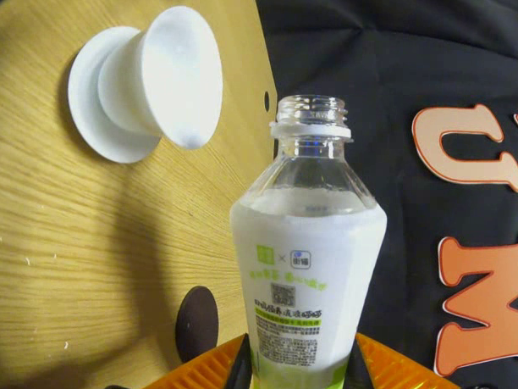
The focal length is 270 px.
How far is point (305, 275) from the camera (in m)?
0.085
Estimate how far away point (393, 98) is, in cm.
57.7
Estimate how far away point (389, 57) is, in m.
0.559
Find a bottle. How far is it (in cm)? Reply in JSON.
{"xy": [307, 215], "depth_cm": 8.1}
